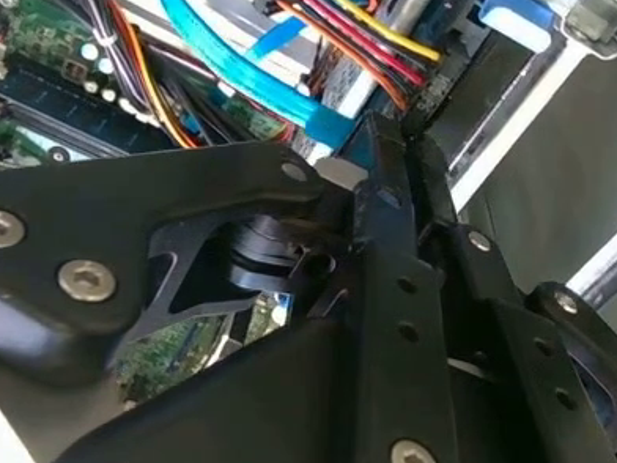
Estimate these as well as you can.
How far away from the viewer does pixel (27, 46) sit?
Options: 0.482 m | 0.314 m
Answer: 0.314 m
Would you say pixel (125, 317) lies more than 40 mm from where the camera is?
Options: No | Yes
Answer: Yes
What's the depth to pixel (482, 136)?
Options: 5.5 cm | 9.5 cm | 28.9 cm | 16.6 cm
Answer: 16.6 cm
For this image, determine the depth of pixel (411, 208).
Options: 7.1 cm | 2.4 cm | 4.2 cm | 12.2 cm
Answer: 12.2 cm
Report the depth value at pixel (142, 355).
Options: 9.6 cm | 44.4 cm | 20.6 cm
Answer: 44.4 cm
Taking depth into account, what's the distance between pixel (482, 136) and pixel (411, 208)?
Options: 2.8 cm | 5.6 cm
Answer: 5.6 cm
